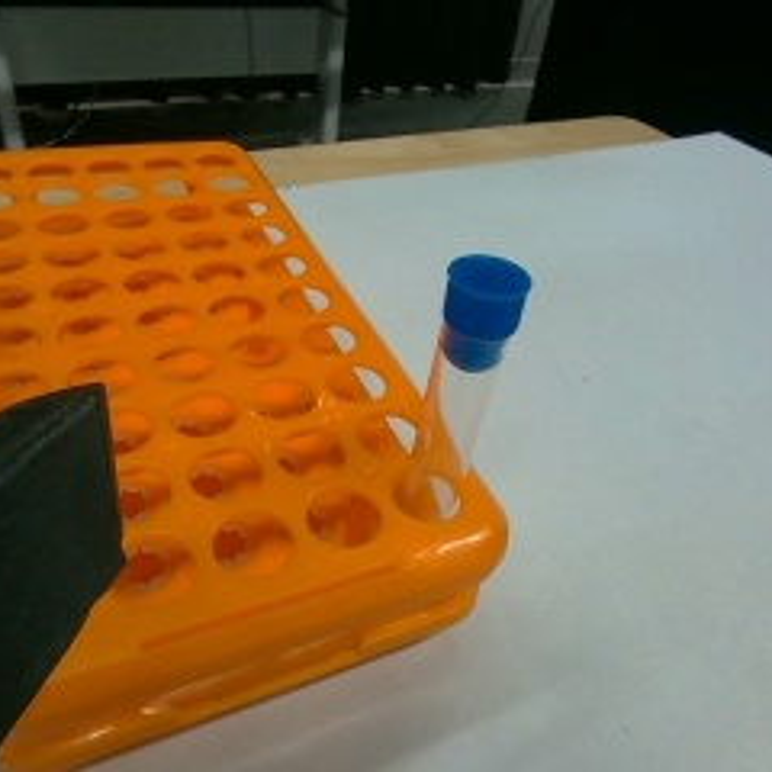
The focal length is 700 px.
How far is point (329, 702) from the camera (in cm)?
18.1
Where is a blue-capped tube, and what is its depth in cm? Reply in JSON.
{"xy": [487, 281], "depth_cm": 13.5}
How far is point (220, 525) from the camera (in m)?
0.16
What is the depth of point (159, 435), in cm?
18.0
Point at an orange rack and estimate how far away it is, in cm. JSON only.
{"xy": [136, 278], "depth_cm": 23.4}
